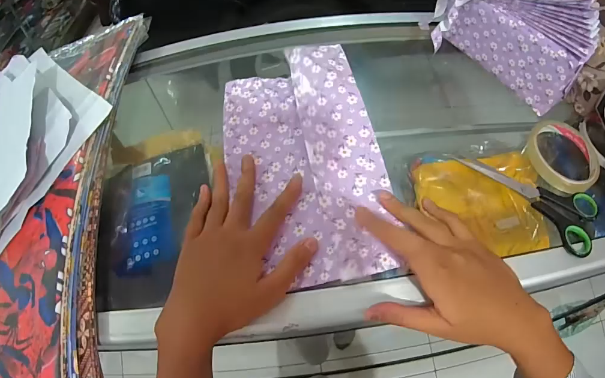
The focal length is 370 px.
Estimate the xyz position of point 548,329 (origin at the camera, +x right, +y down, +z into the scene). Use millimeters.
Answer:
(189, 106, 223)

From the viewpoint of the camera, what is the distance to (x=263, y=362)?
3.916ft

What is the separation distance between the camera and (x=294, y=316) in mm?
271

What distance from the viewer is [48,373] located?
230 millimetres

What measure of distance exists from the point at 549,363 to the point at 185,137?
0.581 m

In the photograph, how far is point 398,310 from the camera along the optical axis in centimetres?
24.7

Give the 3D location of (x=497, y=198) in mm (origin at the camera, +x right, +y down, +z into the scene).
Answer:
(278, 9, 478)

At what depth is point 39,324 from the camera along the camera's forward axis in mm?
251

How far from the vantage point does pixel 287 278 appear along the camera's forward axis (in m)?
0.271

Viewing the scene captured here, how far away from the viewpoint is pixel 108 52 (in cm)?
42.9

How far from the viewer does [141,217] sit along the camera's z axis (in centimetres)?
48.4

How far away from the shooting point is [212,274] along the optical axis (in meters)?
0.257

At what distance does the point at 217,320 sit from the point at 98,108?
27.8 cm

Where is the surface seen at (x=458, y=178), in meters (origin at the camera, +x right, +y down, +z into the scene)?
(0.226, -0.019, 0.505)
